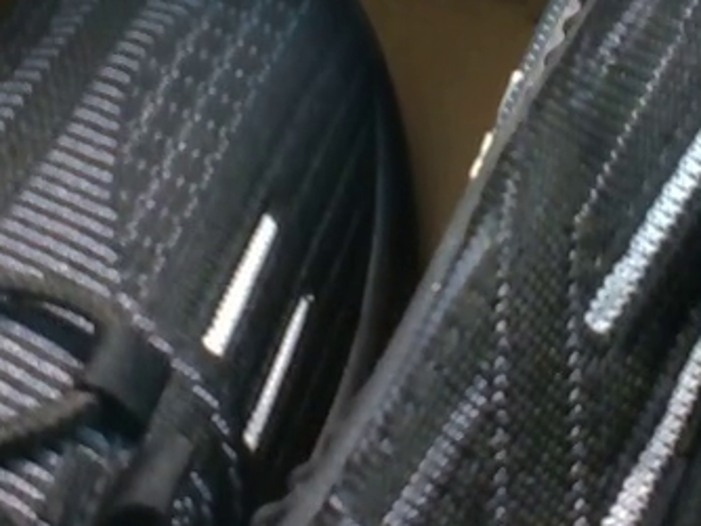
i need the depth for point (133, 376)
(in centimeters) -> ~14.6 cm
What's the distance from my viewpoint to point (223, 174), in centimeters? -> ~17.1 cm
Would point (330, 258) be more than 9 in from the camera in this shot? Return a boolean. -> false
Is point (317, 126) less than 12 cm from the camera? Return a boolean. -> false
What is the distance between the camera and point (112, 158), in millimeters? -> ~167 mm
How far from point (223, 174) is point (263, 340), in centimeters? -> ~2.4 cm
